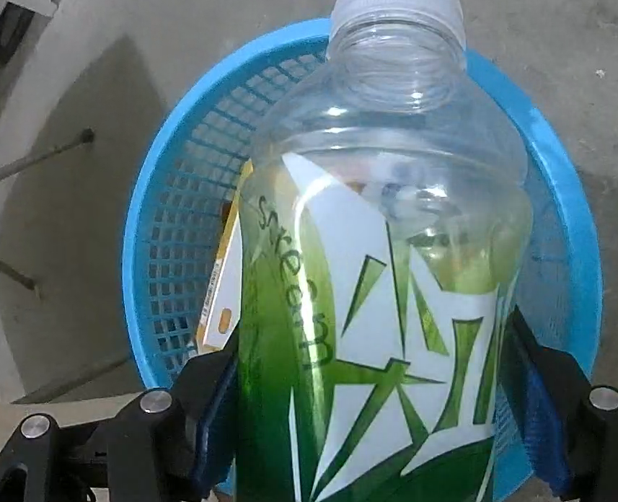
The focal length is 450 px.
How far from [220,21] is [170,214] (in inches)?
14.77

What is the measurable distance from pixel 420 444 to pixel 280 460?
1.06 inches

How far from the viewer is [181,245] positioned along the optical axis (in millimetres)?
268

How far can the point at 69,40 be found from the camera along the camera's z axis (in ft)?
2.542

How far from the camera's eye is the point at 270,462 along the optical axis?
8.3 centimetres

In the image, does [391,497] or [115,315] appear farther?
[115,315]

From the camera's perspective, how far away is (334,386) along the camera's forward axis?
7.8cm

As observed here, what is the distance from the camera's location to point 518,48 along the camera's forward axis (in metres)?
0.323

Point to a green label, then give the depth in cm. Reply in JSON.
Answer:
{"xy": [381, 319], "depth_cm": 8.0}

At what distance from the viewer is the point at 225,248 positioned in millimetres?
243

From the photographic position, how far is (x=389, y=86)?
0.318 feet

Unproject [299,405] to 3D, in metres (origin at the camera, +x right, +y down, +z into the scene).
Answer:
(-0.002, 0.029, 0.080)

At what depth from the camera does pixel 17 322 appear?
34.78 inches

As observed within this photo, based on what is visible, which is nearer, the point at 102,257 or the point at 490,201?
the point at 490,201

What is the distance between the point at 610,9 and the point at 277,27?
35.4 cm

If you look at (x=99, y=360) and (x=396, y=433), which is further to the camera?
(x=99, y=360)

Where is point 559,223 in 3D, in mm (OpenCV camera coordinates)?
(83, -8, 131)

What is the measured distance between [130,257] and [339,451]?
20.5 centimetres
